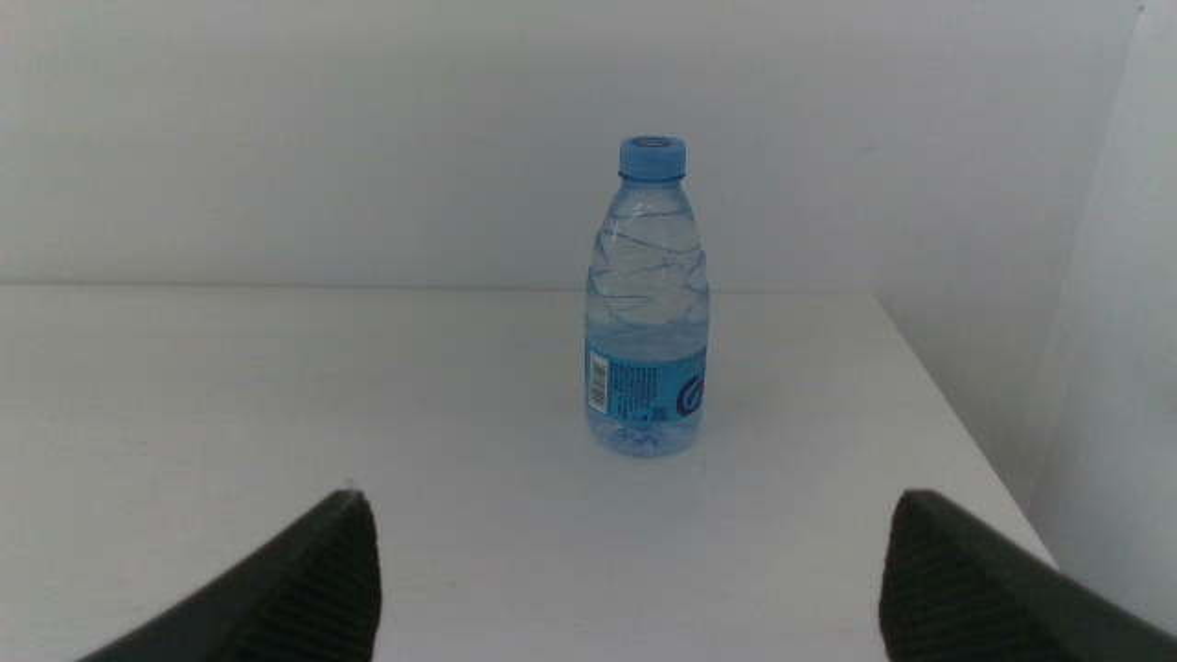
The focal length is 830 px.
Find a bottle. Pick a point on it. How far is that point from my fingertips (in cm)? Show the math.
Where the fingertips would meet: pixel (634, 551), depth: about 11.9 cm
Bottle: pixel (648, 293), depth: about 40.7 cm
Forward = object depth - fingertip depth = 40.7 - 11.9 = 28.8 cm
Right of the fingertips: about 2.3 cm
Down from the fingertips: about -4.9 cm
Total distance = sqrt(forward^2 + right^2 + down^2) = sqrt(28.8^2 + 2.3^2 + (-4.9)^2) = 29.3 cm
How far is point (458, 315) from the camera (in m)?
0.600
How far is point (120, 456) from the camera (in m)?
0.428
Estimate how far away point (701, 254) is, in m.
0.420
